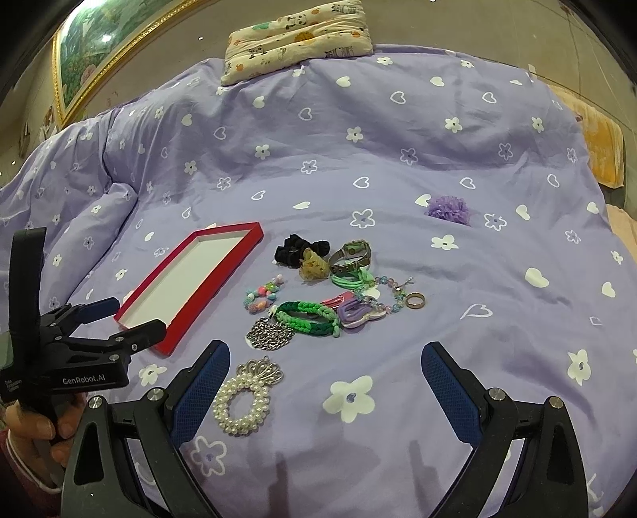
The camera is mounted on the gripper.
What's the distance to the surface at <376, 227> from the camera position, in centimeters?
39.5 centimeters.
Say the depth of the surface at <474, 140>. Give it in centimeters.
42.2 centimeters.
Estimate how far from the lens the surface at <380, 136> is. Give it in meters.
0.508 meters.
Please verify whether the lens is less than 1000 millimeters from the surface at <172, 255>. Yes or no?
Yes.
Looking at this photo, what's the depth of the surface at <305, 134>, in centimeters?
56.3 centimeters.
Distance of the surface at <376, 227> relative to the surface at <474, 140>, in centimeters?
34.5 centimeters.
